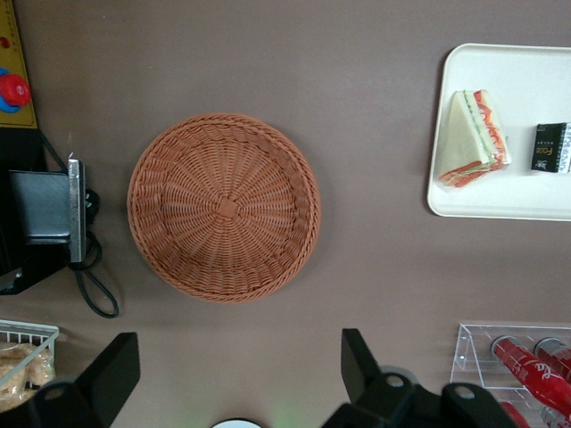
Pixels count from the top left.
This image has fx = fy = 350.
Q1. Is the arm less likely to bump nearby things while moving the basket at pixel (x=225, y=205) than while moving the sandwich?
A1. no

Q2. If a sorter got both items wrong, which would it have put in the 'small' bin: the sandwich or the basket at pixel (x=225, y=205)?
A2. the basket

